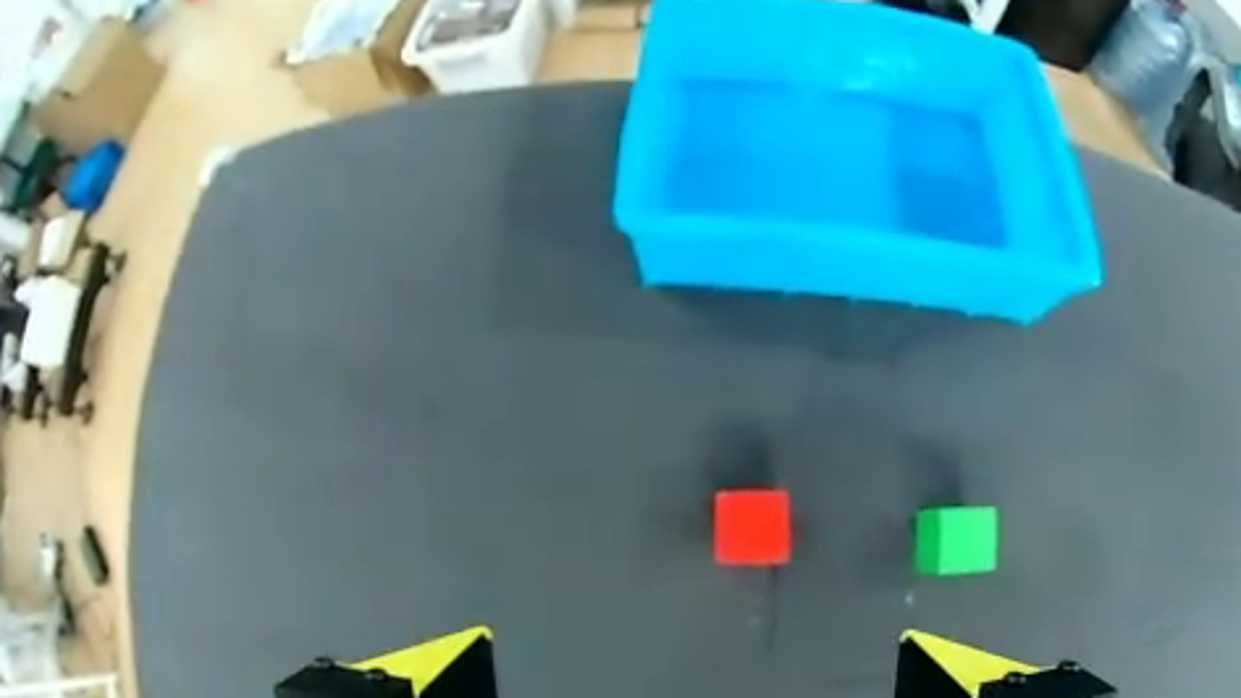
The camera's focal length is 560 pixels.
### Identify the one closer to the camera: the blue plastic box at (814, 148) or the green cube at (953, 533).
the green cube

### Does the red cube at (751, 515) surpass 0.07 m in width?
nope

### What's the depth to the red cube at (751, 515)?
23.2 cm

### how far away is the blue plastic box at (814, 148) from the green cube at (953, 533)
22.7 cm

